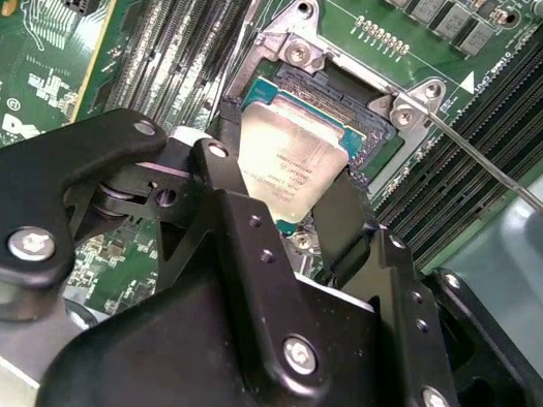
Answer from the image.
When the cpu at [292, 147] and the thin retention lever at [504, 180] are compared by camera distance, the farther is the thin retention lever.
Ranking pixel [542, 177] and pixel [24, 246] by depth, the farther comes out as pixel [542, 177].
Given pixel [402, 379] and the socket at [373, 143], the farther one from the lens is the socket at [373, 143].
